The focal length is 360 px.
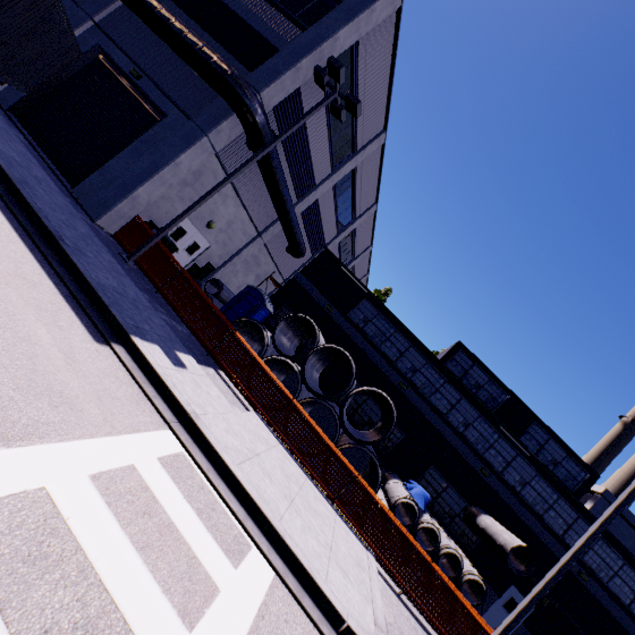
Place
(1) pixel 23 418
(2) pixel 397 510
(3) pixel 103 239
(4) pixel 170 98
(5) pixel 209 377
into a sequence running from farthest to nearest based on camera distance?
(2) pixel 397 510
(4) pixel 170 98
(3) pixel 103 239
(5) pixel 209 377
(1) pixel 23 418

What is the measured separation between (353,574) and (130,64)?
19024 mm

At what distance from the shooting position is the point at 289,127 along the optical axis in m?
13.5

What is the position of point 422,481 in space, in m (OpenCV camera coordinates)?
(5.51, 8.59, 18.78)

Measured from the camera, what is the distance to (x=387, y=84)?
19.0 meters

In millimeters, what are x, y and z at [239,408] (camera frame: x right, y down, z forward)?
(-2256, 2675, 10630)

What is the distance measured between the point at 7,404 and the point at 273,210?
1810 cm

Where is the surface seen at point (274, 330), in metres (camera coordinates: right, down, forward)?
(-1.79, 0.57, 15.48)

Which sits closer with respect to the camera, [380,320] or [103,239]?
[103,239]

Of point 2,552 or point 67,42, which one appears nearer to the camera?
point 2,552

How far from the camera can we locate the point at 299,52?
13.9 meters

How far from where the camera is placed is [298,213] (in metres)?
22.2

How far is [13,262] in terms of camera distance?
6131 millimetres

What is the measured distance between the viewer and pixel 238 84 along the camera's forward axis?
12386 mm

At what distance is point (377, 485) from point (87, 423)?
10066 millimetres

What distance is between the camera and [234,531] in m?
5.53

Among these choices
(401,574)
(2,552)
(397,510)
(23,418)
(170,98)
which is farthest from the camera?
(397,510)

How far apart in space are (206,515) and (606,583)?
21.7 m

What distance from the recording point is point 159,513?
4.42 meters

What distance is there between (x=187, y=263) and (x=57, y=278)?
473 inches

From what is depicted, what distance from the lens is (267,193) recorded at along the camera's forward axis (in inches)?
743

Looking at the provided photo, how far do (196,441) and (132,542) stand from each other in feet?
9.43
